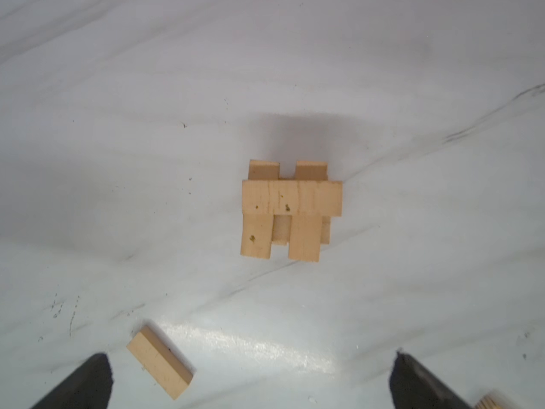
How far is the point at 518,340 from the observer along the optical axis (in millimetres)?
284

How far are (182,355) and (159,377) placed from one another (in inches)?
1.19

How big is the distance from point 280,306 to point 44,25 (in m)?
0.39

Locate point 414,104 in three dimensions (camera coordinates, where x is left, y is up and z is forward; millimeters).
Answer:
(-130, 87, 279)

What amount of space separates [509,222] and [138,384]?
40.9 centimetres

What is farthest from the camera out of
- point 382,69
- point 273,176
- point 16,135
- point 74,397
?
point 16,135

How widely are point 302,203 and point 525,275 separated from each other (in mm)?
224

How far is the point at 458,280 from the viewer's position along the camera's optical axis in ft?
0.93

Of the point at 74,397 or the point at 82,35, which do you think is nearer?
the point at 74,397

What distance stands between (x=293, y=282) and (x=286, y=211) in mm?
106

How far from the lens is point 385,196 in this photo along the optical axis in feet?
0.94

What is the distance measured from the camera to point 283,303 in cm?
29.8

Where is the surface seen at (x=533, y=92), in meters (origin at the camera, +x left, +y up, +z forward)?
(-0.227, 0.092, 0.272)

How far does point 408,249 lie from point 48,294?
15.70 inches

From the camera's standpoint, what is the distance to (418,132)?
11.03 inches

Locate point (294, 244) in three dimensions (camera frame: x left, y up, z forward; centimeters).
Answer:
(-1.7, -3.0, 23.3)

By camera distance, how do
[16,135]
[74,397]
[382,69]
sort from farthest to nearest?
[16,135] > [382,69] > [74,397]

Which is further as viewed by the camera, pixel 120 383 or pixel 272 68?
pixel 120 383

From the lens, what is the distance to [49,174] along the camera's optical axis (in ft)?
1.02

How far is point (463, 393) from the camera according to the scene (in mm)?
290

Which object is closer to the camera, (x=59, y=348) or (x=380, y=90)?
(x=380, y=90)

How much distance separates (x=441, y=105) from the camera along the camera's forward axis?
0.910 feet

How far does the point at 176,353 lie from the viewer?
31.0 cm
